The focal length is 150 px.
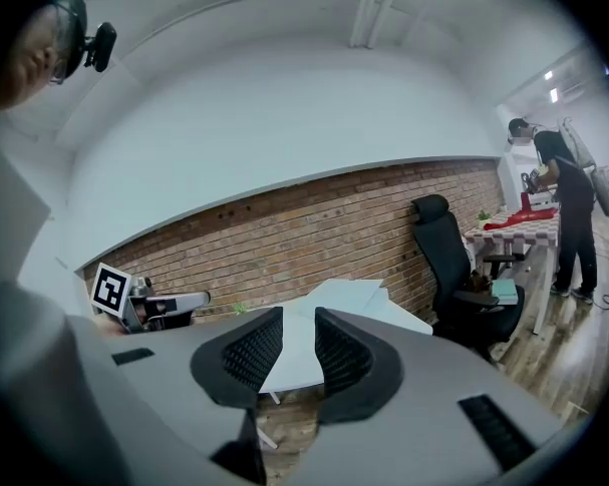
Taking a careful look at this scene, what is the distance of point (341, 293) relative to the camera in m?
0.643

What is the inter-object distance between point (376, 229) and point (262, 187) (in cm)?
75.7

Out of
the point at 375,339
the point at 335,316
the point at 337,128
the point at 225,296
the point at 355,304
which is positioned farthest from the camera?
the point at 225,296

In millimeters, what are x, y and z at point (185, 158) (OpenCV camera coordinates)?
(-748, -527, 718)

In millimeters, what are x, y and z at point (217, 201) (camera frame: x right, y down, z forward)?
(-491, -230, 761)

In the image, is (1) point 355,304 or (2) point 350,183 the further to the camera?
(2) point 350,183

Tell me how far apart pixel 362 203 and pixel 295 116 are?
699 mm

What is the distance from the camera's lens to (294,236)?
91.4 cm

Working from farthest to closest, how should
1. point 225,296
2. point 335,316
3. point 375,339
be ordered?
point 225,296
point 335,316
point 375,339

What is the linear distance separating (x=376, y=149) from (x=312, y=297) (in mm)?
941

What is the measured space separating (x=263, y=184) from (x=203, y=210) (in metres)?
0.474

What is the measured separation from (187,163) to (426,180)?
1723mm

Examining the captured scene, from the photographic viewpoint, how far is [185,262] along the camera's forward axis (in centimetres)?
87.0

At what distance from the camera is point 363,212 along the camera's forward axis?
939 mm

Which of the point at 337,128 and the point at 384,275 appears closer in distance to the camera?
the point at 337,128

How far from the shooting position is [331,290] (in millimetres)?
712

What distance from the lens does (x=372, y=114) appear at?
2.612 ft

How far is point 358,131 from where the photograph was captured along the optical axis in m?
0.790

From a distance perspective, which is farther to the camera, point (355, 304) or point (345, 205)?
point (345, 205)

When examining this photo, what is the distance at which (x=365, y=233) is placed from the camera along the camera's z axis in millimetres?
942

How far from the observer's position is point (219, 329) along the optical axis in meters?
0.070

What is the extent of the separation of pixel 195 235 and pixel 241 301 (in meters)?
0.530

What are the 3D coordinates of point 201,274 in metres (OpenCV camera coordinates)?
(-0.684, 0.213, 0.879)
